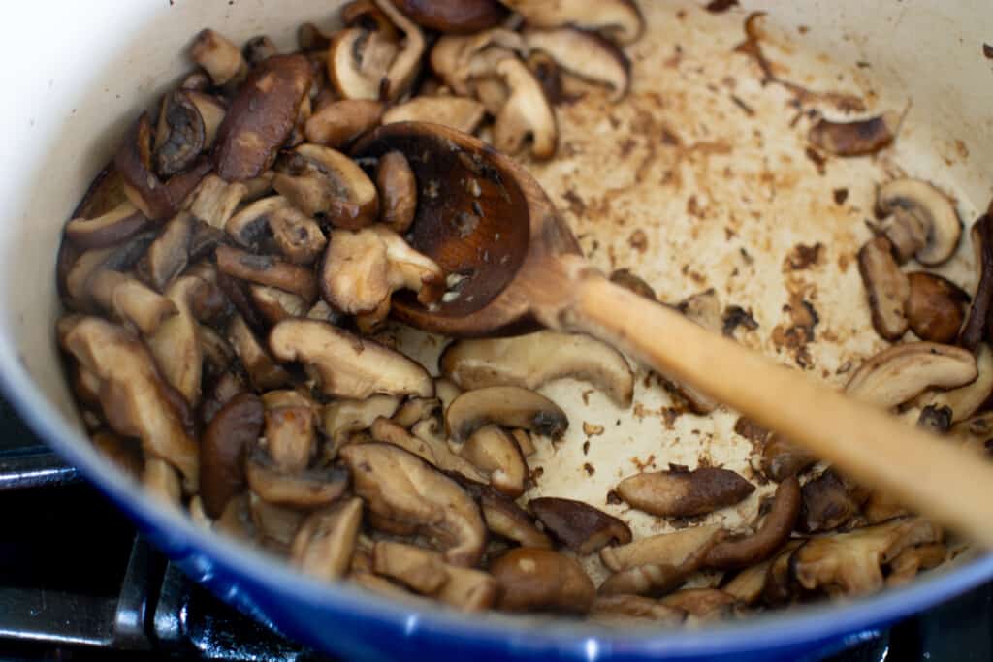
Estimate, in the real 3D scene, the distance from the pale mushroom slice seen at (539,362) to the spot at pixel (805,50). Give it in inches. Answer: 5
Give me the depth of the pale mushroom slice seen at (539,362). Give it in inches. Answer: 16
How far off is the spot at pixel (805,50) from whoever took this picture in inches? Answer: 18
